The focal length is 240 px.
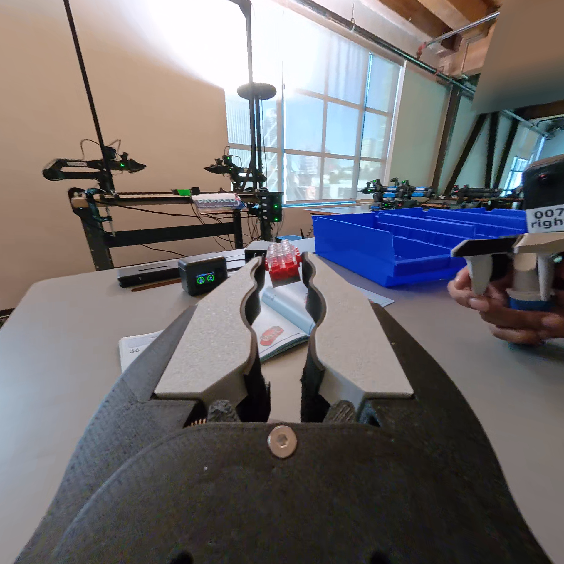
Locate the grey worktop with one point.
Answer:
(76, 320)

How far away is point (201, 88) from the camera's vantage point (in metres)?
2.276

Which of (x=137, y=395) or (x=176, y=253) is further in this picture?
(x=176, y=253)

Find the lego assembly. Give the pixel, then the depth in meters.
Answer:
(282, 264), 0.128 meters

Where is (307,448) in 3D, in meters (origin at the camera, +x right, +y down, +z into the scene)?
(0.005, 0.035, 0.049)

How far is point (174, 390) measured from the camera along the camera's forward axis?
6.4 cm

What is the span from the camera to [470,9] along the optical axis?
322.1cm

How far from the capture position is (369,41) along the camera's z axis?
324.0 cm

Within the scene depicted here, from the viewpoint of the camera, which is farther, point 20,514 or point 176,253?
point 176,253

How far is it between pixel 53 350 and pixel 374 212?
739mm

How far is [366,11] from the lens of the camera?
3.007 m

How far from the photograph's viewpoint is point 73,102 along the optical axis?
182.4 cm

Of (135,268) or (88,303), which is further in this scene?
(135,268)

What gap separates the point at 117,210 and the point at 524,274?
2720mm

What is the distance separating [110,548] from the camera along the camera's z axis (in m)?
0.038

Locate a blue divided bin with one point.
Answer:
(397, 244)

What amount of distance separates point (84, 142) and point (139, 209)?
1.977 feet

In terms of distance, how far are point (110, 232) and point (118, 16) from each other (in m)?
1.677

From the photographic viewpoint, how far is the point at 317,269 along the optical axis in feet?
0.382

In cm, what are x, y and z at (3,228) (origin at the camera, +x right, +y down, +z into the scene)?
(-212.2, -41.1, 180.2)
